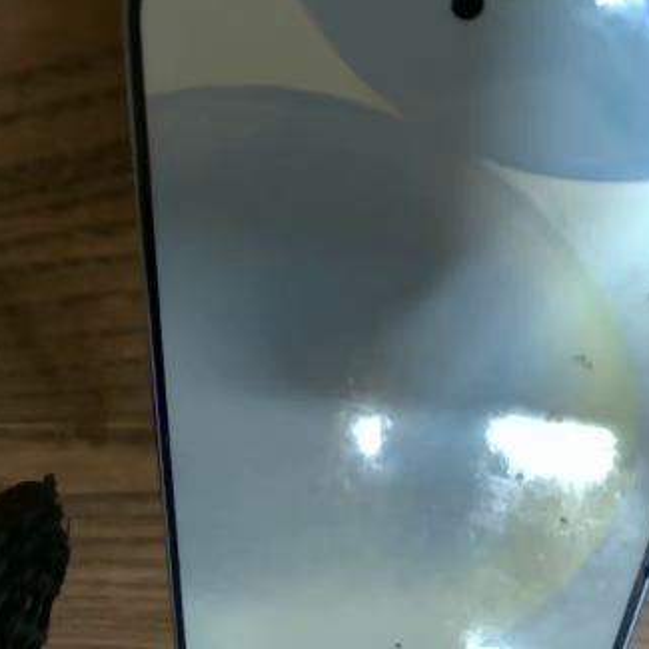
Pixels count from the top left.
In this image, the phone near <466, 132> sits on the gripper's right.
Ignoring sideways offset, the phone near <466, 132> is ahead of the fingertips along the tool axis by 0.6 centimetres.
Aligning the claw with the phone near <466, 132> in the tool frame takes 1.2 centimetres right and 5.5 centimetres up.
